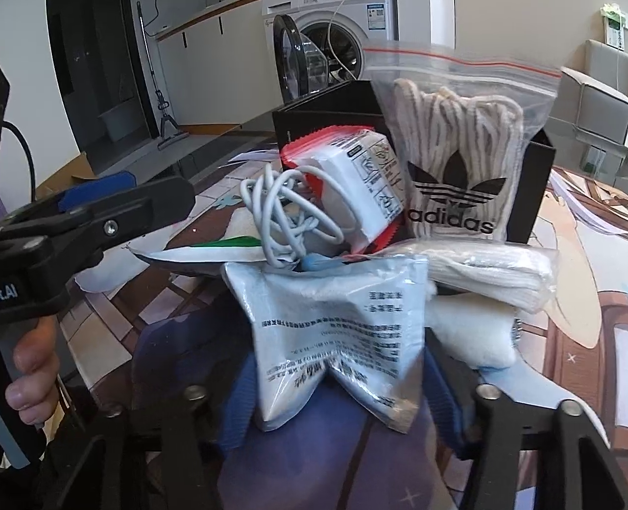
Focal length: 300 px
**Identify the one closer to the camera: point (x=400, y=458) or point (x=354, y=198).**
Point (x=400, y=458)

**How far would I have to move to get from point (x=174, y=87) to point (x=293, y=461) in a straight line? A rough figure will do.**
242 cm

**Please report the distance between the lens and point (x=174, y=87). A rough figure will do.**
182 cm

